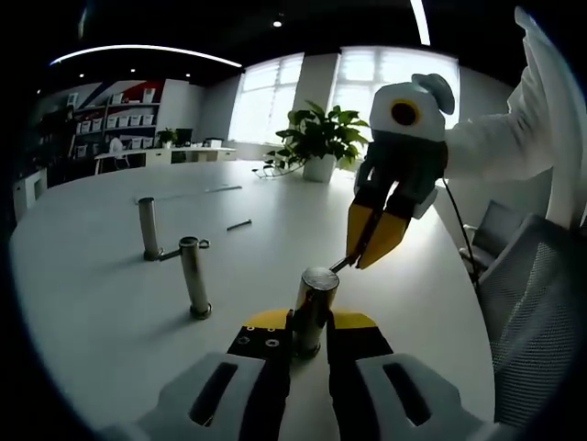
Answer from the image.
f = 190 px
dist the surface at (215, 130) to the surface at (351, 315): 5.3m
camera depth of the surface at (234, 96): 3.6m
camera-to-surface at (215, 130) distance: 4.1m
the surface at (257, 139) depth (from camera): 3.4m
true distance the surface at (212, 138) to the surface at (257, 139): 1.1m
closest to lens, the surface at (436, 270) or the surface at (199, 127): the surface at (436, 270)
